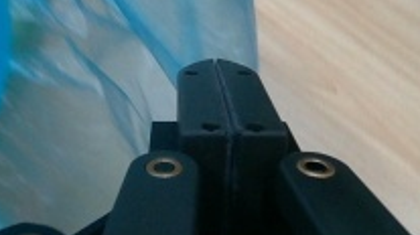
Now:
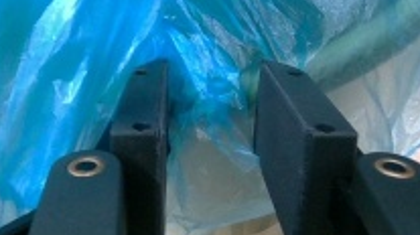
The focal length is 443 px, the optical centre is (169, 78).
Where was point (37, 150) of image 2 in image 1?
out of view
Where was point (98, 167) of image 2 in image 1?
on the gripper
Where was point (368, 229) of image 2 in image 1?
on the gripper
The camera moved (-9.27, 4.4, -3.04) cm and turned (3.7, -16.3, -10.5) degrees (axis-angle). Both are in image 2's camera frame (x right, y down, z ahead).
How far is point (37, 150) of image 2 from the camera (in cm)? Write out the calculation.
In image 1: out of view, so can't triangulate
Estimated depth ≈ 12.9 cm
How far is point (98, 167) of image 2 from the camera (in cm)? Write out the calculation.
In image 1: it moves with the camera, so can't triangulate
Estimated depth ≈ 7.1 cm
